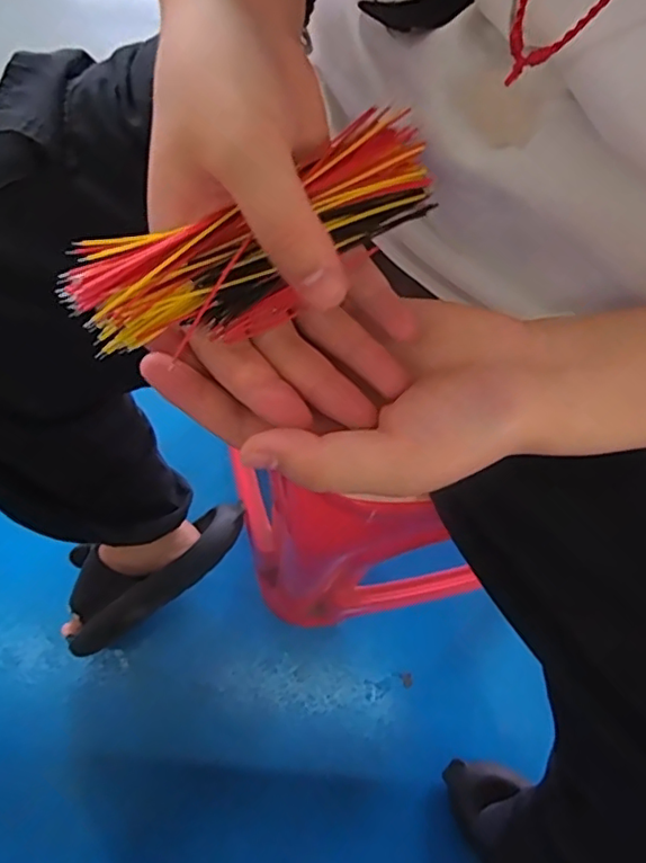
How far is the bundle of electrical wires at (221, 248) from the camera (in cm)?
21.2
